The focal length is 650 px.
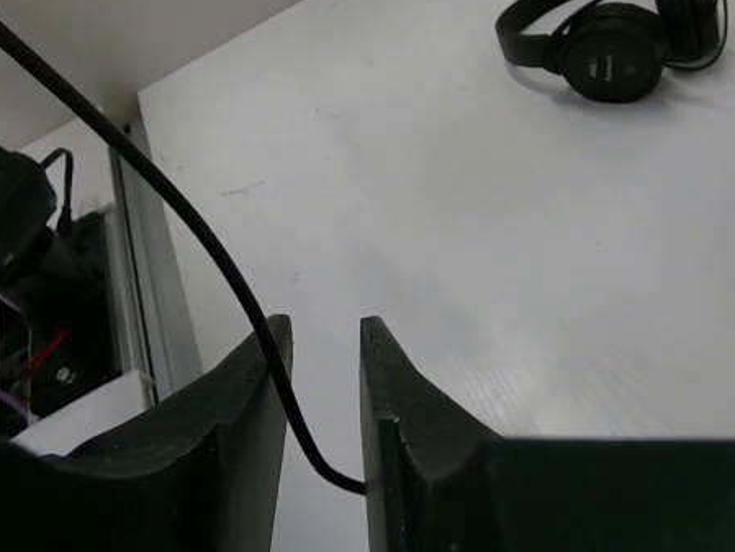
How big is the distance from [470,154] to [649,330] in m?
0.19

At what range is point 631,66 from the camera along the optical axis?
42.0 centimetres

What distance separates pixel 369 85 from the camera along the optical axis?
0.56 metres

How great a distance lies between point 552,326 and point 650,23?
0.21 m

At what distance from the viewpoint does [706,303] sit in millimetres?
340

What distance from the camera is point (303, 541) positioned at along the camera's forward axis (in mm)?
336

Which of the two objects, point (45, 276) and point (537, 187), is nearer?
point (537, 187)

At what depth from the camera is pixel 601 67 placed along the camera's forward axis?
43.0cm

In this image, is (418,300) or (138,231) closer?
(418,300)

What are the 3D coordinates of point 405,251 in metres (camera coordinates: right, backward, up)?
(0.025, -0.432, 0.017)

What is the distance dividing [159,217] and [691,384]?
43.1cm

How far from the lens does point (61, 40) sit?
64.8 centimetres

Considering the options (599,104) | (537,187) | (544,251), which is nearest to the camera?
(544,251)

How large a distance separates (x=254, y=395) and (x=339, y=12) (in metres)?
0.64

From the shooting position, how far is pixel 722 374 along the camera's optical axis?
0.32m

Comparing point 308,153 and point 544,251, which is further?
point 308,153

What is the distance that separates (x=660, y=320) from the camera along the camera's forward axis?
343 millimetres

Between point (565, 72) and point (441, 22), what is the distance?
0.19m

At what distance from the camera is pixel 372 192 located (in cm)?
47.9

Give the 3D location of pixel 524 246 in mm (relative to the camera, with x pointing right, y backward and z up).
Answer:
(97, -402, 19)

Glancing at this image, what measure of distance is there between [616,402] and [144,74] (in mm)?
605

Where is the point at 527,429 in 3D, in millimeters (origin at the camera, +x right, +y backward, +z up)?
(81, -331, -78)

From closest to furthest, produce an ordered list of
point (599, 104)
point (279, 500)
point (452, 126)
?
point (279, 500)
point (599, 104)
point (452, 126)
